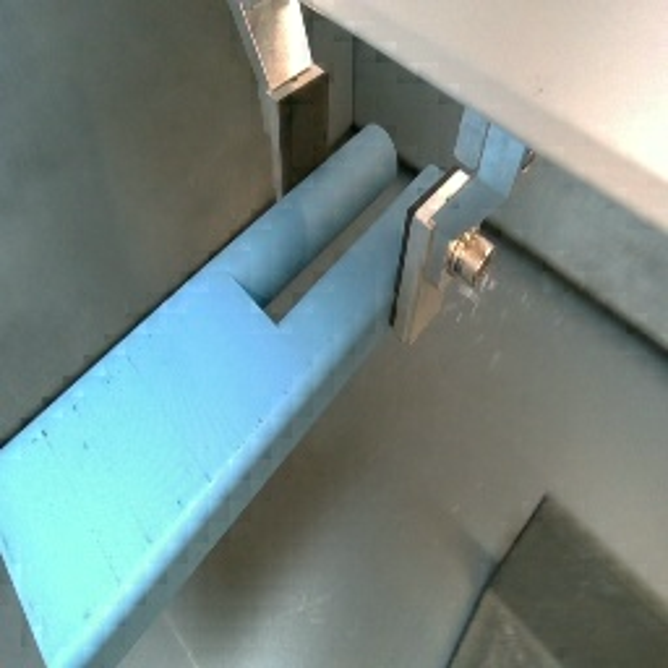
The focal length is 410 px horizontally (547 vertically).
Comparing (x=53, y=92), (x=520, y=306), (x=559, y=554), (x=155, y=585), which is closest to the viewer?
(x=155, y=585)

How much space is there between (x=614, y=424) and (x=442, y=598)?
0.12 m

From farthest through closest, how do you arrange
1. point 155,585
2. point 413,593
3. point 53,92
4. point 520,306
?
point 520,306 → point 53,92 → point 413,593 → point 155,585

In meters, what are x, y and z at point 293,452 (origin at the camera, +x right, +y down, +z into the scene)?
(-0.017, 0.045, 0.211)

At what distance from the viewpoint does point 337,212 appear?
15.2 cm

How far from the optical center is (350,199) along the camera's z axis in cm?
15.5

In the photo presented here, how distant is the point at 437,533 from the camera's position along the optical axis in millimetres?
194

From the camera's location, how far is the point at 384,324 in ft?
0.45

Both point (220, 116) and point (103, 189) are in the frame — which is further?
point (220, 116)

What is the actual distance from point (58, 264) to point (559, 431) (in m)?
0.27

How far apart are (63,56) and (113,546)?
206 mm

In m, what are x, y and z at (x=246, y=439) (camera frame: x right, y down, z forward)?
(-0.021, 0.020, 0.106)

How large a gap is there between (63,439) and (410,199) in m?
0.12

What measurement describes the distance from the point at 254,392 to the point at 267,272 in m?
0.04

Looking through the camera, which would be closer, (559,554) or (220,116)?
(559,554)

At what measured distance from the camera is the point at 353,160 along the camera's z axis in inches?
6.14

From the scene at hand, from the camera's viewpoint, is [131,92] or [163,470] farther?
[131,92]

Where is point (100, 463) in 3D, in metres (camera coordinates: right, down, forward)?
(-0.058, 0.024, 0.103)

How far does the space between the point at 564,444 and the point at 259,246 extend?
178 mm

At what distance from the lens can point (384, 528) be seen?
195 millimetres

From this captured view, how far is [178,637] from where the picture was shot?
175 mm

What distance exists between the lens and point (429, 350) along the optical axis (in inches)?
9.34

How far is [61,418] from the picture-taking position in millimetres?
108
